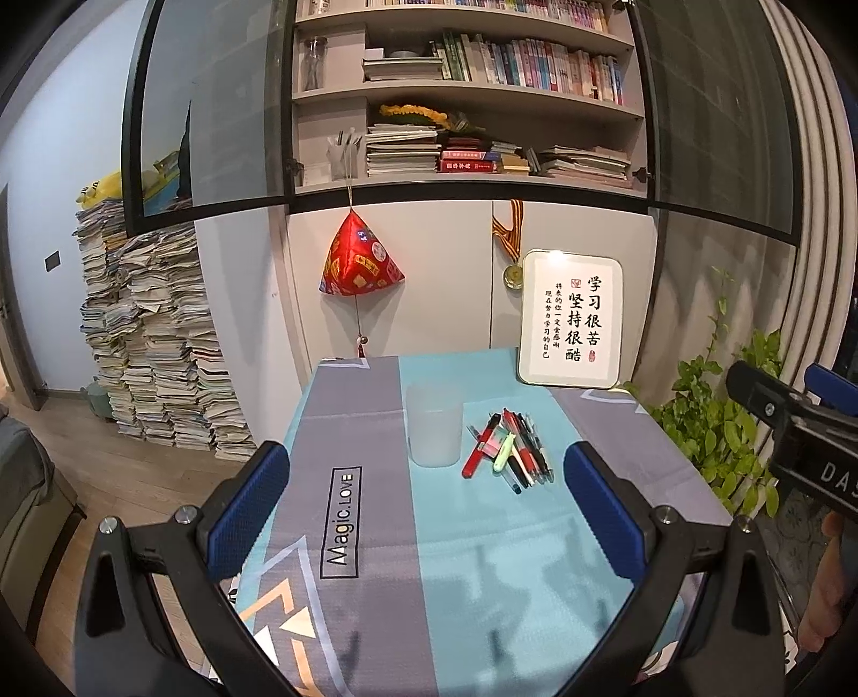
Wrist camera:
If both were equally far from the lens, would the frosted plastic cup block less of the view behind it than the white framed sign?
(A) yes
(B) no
A
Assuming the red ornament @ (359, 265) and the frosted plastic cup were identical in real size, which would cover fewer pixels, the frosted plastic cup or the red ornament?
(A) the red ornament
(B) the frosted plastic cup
A
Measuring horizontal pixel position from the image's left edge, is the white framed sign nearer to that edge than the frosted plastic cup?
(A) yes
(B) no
B
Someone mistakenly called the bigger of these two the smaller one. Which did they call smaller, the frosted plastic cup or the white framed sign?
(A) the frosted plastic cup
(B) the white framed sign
B
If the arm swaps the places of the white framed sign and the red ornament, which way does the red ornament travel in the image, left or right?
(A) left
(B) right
B
